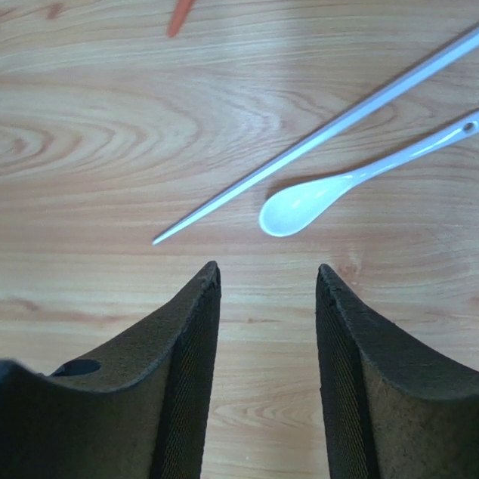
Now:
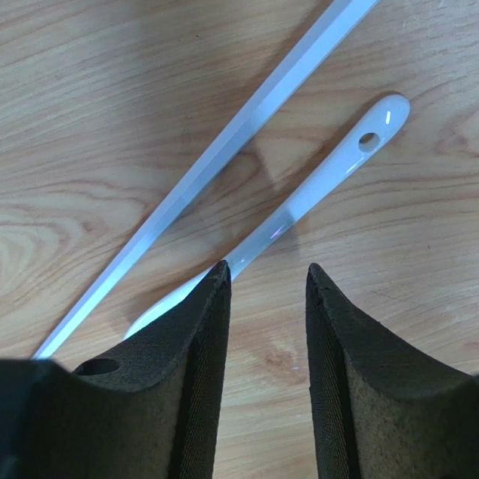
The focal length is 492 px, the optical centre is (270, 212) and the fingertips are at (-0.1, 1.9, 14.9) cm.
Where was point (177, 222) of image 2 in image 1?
[333, 138]
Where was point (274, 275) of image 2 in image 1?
[372, 195]
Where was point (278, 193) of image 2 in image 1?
[399, 136]
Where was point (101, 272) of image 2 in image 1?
[271, 160]
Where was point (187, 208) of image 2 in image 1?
[343, 130]
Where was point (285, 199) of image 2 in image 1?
[405, 146]
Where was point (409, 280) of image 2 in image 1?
[451, 227]
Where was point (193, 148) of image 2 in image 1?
[363, 92]
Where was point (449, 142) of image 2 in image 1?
out of view
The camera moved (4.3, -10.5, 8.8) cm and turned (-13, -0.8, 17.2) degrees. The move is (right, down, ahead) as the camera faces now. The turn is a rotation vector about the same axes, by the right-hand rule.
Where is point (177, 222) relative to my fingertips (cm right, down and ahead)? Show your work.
Match in image 1: (333, 138)
Lens distortion: small
Without the rotation = (333, 138) rotated by (13, 0.8, -17.2) degrees = (300, 1)
Disparity in y = 1 - 222 = -221 px
Pixels from centre = 1 - 212 = -211 px
Depth = (focal length · move down - pixels from centre · move ahead) / disparity = (492 · (-10.5) - (-211) · 8.8) / (-221) = (-5166 - (-1856.8)) / (-221) = -3309.2 / (-221) = 15.0 cm
Right of the camera = (x - centre x) · depth / focal length = (177 - 270) · 15.0 / 492 = -2.8 cm
Down from the camera = (y - centre y) · depth / focal length = (222 - 212) · 15.0 / 492 = 0.3 cm
From the fingertips = (right, down, depth) - fingertips = (-2.8, 0.3, 15.0) - (-0.1, 1.9, 14.9) = (-2.7, -1.6, 0.1) cm
Between the fingers? maybe
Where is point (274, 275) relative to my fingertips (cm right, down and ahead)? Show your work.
Match in image 1: (372, 195)
Lens distortion: small
Without the rotation = (372, 195) rotated by (13, 0.8, -17.2) degrees = (356, 49)
Disparity in y = 49 - 275 = -226 px
Pixels from centre = 49 - 212 = -163 px
Depth = (focal length · move down - pixels from centre · move ahead) / disparity = (492 · (-10.5) - (-163) · 8.8) / (-226) = (-5166 - (-1434.4)) / (-226) = -3731.6 / (-226) = 16.5 cm
Right of the camera = (x - centre x) · depth / focal length = (274 - 270) · 16.5 / 492 = 0.1 cm
Down from the camera = (y - centre y) · depth / focal length = (275 - 212) · 16.5 / 492 = 2.1 cm
From the fingertips = (right, down, depth) - fingertips = (0.1, 2.1, 16.5) - (-0.1, 1.9, 14.9) = (0.2, 0.2, 1.6) cm
Between the fingers? maybe
